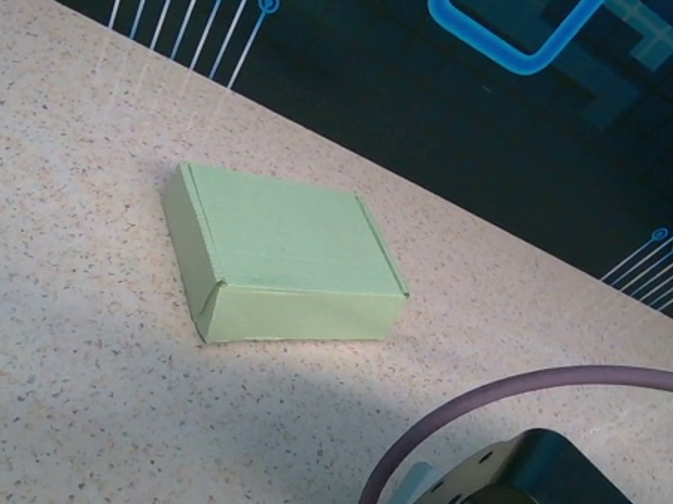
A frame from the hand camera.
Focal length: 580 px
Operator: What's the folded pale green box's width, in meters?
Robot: About 0.153 m
